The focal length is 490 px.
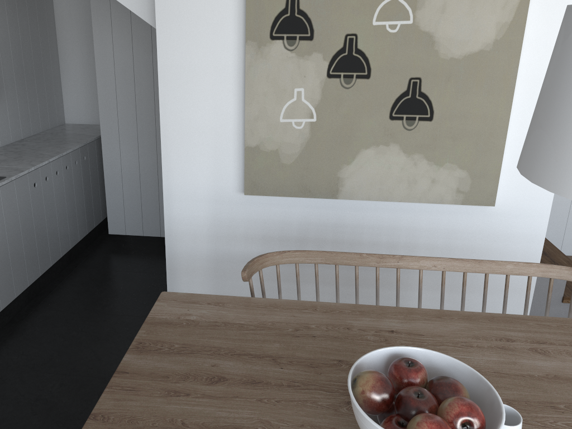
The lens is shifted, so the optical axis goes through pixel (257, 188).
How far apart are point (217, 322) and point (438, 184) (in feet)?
4.90

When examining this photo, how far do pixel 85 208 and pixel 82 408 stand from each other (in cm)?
203

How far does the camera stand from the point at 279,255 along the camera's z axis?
1.94 meters

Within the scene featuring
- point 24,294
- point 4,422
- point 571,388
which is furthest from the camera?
point 24,294

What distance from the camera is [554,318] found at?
1622mm

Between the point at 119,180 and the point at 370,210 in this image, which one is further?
the point at 119,180

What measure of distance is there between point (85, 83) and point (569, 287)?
14.0ft

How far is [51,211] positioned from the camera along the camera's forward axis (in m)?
3.58

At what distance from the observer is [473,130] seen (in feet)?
7.98

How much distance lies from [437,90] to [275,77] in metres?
0.79

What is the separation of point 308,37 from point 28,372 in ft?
7.52

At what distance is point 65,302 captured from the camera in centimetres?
336

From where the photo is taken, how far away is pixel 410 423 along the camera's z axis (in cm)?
96

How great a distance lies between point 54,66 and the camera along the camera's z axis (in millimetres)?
4631

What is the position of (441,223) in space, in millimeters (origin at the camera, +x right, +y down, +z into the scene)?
(986, 192, 2652)

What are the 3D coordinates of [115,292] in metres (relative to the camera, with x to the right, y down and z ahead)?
(-1.00, 0.74, 3.50)

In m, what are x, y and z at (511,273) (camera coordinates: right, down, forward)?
(0.97, 0.33, 1.88)

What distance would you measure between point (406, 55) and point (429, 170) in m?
0.59

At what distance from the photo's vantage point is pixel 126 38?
12.2 feet

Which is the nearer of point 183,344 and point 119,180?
point 183,344

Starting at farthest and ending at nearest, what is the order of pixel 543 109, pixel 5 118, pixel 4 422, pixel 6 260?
pixel 5 118
pixel 6 260
pixel 4 422
pixel 543 109

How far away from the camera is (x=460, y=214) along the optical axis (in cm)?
263

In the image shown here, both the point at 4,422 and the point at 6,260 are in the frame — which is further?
the point at 6,260
